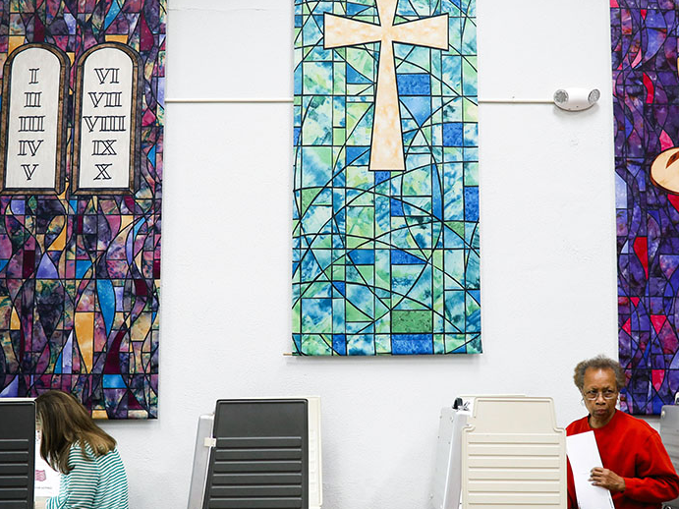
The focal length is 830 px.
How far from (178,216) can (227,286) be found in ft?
1.39

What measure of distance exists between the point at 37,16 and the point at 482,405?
2.92 m

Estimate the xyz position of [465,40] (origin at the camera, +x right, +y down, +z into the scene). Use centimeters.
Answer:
(63, -106, 413)

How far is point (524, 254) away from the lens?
4.04m

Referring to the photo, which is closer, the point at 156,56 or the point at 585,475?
the point at 585,475

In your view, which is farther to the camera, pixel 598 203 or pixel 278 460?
pixel 598 203

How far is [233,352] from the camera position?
4.01m

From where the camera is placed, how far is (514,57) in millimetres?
4157

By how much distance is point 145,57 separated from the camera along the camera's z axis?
13.8 feet

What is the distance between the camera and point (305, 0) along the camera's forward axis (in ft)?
13.7

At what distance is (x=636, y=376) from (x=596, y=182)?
98 cm

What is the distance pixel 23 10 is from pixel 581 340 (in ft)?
10.5

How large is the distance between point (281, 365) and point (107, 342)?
834 millimetres

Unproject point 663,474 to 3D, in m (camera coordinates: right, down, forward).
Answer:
(1.17, 0.79, 2.92)

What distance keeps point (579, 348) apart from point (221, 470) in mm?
1826

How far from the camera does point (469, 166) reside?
405cm

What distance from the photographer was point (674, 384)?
3901 millimetres

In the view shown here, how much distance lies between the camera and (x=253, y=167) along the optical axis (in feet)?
13.6

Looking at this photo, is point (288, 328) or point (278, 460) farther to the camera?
point (288, 328)

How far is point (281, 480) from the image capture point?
3218mm

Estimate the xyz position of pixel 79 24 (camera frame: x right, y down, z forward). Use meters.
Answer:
(-1.29, -1.15, 4.24)
